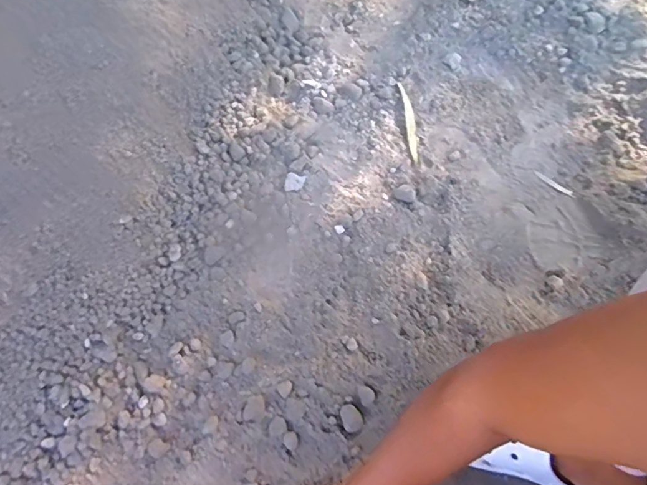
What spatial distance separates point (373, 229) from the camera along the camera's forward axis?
2.295ft

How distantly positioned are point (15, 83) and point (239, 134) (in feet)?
1.03

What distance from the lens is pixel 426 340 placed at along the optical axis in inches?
25.40

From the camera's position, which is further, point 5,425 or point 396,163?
point 396,163

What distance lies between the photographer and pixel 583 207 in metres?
0.74

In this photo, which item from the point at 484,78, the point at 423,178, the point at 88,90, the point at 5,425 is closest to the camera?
the point at 5,425

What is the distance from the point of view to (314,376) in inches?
24.42

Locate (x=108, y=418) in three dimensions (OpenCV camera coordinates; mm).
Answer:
(-279, 226, 584)

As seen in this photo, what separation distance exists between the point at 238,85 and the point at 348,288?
0.39m

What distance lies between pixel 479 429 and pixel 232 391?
13.36 inches

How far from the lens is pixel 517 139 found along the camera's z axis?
31.65 inches

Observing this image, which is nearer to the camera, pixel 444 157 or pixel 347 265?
pixel 347 265

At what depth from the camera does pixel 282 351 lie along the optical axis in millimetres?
632

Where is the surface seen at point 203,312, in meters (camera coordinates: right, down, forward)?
(-0.169, 0.095, 0.632)

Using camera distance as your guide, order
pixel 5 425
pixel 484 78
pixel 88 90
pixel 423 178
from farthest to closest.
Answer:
pixel 484 78, pixel 423 178, pixel 88 90, pixel 5 425

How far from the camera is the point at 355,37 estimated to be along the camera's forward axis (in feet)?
2.77

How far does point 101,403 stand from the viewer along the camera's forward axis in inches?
22.97

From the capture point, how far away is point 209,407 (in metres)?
0.60

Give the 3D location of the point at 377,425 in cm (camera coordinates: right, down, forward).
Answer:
(6.7, 23.4, 60.8)

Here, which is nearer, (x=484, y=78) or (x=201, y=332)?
(x=201, y=332)

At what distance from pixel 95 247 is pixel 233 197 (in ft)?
0.68

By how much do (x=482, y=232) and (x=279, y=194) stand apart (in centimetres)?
31.7

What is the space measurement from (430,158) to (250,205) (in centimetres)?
31.2
